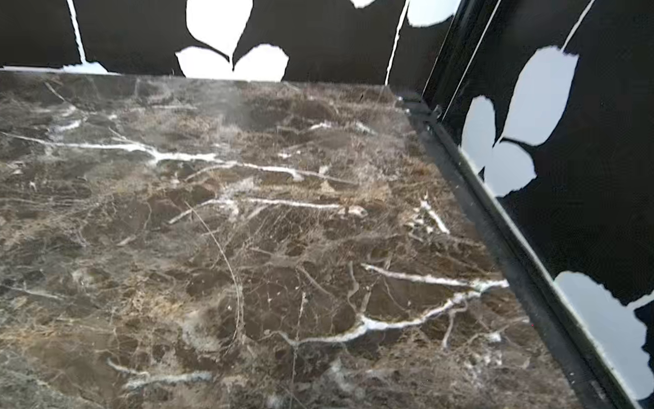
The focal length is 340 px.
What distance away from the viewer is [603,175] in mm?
328

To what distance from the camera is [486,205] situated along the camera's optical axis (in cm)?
36.9

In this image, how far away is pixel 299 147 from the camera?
1.180 ft

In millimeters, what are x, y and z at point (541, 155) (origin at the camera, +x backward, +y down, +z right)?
(-385, -45, 216)

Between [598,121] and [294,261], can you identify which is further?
[598,121]

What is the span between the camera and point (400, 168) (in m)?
0.37

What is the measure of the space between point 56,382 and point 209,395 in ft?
0.28

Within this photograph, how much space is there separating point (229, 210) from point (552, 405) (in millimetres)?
255

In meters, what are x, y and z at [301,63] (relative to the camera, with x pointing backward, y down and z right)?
(-0.449, -0.167, -0.036)

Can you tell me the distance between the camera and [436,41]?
1.528ft

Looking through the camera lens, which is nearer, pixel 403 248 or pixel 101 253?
pixel 101 253

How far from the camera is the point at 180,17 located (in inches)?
15.27

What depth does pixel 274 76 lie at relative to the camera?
0.45 metres

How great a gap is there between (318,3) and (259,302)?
0.33 meters

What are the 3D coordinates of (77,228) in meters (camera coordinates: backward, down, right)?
(-0.238, 0.017, -0.190)

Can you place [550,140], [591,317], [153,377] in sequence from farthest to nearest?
[550,140] > [591,317] > [153,377]

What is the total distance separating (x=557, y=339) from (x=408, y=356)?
0.12 metres

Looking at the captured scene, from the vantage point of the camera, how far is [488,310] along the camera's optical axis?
26.7 centimetres

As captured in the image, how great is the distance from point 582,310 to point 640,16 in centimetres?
22.9

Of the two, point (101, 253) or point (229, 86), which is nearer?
point (101, 253)

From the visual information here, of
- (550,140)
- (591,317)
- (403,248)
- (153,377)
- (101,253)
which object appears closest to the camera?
(153,377)

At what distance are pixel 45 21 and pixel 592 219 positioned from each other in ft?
1.92

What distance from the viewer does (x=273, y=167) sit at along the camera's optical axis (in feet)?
1.08
